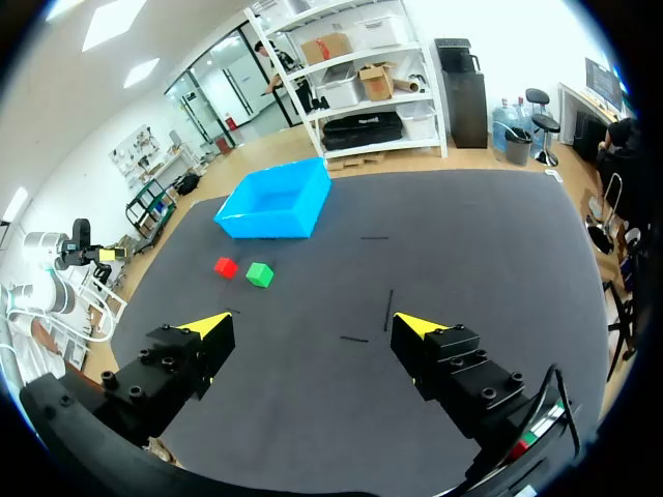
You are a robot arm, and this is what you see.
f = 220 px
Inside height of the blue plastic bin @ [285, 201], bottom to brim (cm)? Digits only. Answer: 7.1
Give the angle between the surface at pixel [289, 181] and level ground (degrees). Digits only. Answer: 86
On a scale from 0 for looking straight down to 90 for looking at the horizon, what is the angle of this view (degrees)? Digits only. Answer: 43
